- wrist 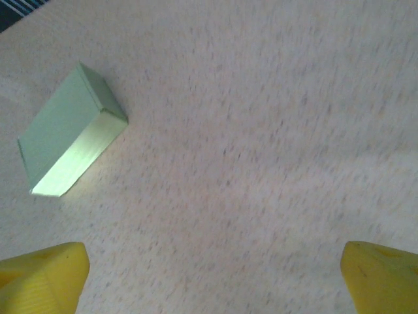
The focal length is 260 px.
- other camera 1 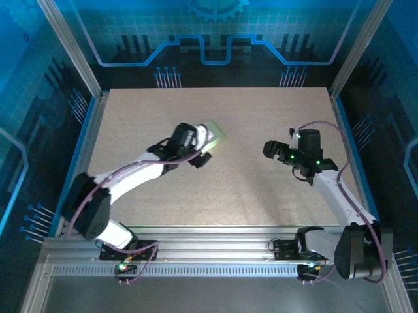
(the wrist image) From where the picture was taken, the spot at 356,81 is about 0.214 m away.
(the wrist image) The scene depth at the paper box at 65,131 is 0.316 m.
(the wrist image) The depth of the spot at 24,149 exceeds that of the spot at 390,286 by 0.283 m.
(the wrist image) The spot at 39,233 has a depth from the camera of 0.361 m.
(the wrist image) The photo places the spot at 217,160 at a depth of 0.257 m.
